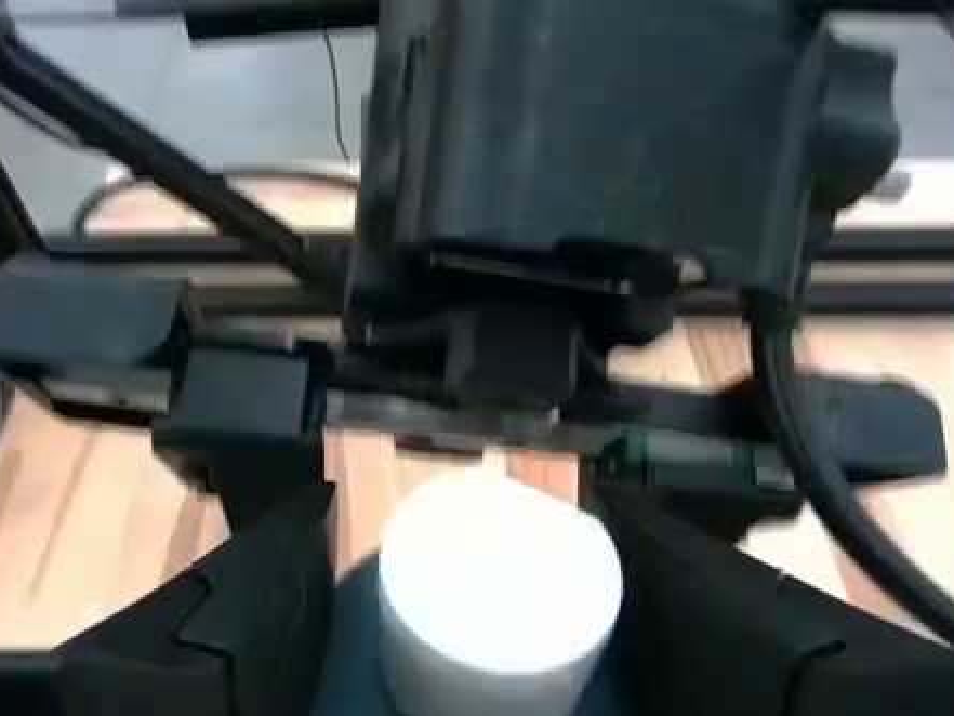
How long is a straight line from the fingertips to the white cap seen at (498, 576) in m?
0.03
